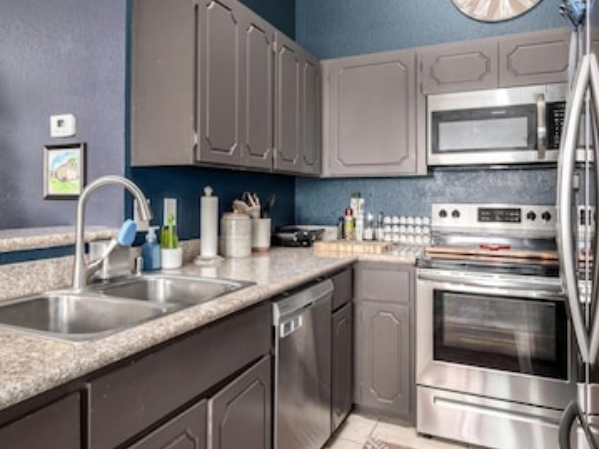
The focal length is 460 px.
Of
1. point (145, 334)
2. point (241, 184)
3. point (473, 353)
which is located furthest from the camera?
point (241, 184)

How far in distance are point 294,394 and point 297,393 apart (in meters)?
0.03

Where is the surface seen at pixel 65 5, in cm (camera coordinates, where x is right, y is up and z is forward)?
(-115, 107, 208)

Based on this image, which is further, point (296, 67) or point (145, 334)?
point (296, 67)

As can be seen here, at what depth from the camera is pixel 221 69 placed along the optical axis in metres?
2.09

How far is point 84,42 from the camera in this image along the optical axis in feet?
6.71

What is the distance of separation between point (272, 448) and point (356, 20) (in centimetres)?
299

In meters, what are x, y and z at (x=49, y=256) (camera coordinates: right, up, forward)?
(-0.91, -0.11, 1.60)

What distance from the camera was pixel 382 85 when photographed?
3023 millimetres

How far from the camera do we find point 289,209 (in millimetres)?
3570

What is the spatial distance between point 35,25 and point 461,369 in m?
2.78

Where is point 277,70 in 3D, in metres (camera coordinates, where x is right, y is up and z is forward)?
(-0.13, 0.89, 2.62)

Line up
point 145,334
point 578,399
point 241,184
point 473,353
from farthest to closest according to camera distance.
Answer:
point 241,184 → point 473,353 → point 578,399 → point 145,334

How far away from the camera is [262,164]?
97.8 inches

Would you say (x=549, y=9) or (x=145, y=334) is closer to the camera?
(x=145, y=334)

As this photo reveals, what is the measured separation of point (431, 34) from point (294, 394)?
8.64 ft

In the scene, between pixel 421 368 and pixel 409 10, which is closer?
pixel 421 368

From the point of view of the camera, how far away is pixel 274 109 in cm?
259

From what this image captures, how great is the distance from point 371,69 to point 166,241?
5.96 ft

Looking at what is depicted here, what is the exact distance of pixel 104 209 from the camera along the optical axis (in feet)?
6.63

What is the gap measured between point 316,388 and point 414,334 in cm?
70

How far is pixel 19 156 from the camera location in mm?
2309

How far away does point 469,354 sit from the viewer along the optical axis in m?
2.46
